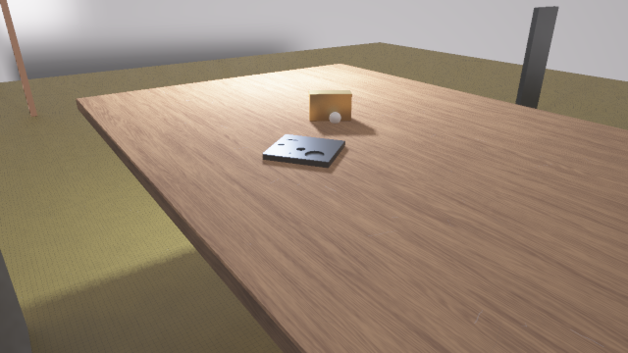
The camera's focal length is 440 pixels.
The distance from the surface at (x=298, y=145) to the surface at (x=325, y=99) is 7.5 in.
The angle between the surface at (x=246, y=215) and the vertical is 90 degrees.
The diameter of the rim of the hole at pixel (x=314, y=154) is 1.3 in.
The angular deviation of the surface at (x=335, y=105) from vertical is 0 degrees.
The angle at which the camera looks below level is 24 degrees.
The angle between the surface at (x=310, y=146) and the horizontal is 1 degree.
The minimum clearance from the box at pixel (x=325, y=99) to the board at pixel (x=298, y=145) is 4.8 in.
